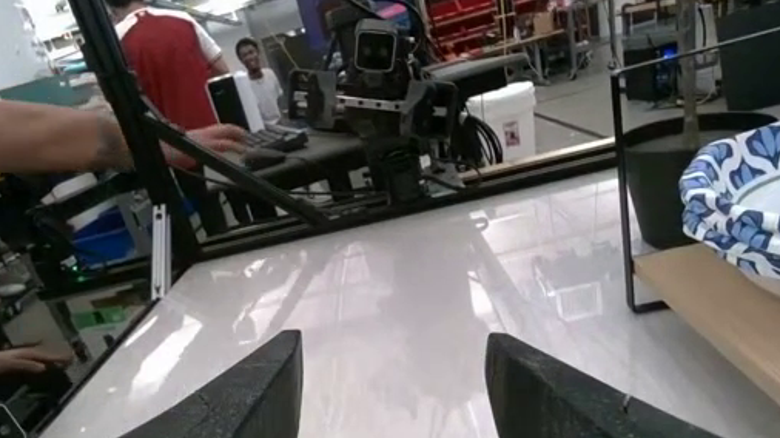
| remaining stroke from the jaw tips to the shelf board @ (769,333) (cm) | 15 |
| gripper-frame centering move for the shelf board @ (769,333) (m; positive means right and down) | (+0.23, +0.08) |
